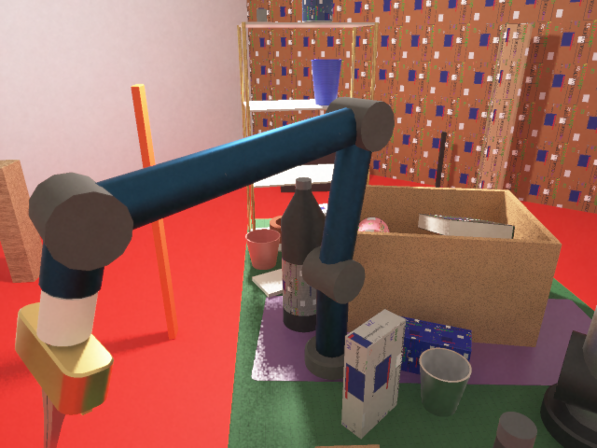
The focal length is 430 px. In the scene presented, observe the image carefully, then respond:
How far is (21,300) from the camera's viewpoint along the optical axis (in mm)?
2452

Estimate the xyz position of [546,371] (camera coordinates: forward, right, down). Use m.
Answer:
(0.766, 0.443, 0.263)

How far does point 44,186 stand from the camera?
1.300 ft

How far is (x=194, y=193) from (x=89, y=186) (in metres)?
0.103

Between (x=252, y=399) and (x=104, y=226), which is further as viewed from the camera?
(x=252, y=399)

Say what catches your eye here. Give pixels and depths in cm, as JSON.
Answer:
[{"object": "book", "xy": [465, 227], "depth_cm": 81.9}, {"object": "box", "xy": [371, 371], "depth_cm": 60.0}, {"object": "cup", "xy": [439, 390], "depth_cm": 64.7}, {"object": "tile", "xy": [270, 283], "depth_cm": 103.4}]

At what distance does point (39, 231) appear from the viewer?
36.8 cm

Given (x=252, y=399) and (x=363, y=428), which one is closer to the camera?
(x=363, y=428)

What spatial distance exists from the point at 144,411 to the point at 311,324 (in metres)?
1.183

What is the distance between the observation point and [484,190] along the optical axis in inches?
39.75

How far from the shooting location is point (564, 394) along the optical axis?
1.988ft

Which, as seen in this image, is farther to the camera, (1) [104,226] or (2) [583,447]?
(2) [583,447]

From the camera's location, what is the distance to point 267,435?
25.37 inches

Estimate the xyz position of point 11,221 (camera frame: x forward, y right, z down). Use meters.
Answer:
(2.475, -1.659, -0.013)

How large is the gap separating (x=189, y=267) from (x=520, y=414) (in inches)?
101.51

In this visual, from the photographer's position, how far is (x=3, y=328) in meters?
2.210

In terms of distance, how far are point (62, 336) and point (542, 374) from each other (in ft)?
2.496

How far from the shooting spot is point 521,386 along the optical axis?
73.2 centimetres
